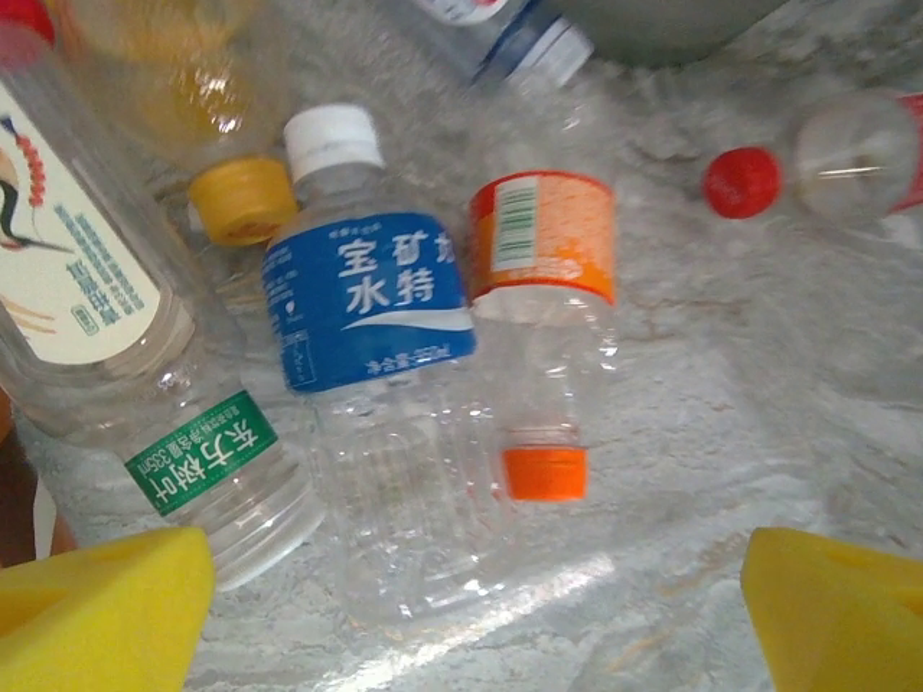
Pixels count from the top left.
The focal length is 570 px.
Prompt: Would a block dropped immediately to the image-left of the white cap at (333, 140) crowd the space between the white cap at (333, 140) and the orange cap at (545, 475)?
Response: No

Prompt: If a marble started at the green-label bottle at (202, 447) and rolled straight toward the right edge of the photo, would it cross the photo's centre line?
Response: Yes

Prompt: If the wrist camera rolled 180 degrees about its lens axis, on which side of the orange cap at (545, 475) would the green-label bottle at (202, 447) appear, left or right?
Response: Right

